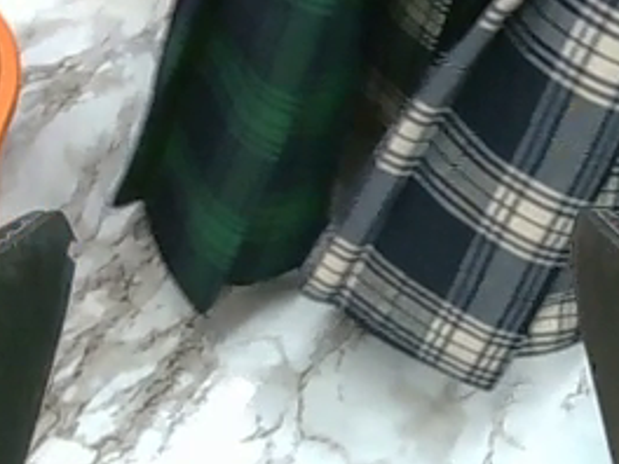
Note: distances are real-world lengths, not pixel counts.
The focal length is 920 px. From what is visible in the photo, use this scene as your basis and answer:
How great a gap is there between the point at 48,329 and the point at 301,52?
0.927ft

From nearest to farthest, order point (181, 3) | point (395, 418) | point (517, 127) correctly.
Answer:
1. point (517, 127)
2. point (181, 3)
3. point (395, 418)

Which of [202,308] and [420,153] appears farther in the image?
[202,308]

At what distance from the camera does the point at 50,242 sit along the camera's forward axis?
5.68 inches

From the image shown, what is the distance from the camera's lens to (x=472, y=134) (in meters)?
0.399

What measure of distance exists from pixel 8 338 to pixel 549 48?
29.1cm

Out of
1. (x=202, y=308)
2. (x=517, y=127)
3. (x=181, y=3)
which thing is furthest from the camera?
(x=202, y=308)

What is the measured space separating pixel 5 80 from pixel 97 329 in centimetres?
18.5

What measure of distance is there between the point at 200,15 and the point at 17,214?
229 mm

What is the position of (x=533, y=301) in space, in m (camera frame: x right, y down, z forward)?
(0.103, 0.031, 0.425)

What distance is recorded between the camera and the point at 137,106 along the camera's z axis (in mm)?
660

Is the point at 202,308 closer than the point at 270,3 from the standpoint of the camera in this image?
No

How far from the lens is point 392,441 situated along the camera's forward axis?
1.902 ft

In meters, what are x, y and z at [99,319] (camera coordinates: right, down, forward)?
(-0.127, 0.052, 0.576)

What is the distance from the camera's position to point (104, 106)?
0.653 metres

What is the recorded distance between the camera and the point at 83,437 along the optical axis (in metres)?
0.541

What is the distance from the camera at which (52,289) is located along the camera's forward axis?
0.146 meters

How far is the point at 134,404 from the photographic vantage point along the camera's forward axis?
556mm

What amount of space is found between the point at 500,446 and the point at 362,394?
9.4 cm

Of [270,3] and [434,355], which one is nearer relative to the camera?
[270,3]

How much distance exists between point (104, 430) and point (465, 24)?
313 mm

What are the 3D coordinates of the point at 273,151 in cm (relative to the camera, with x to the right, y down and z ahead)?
(-1.7, -4.0, 44.5)

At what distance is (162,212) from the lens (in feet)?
1.761
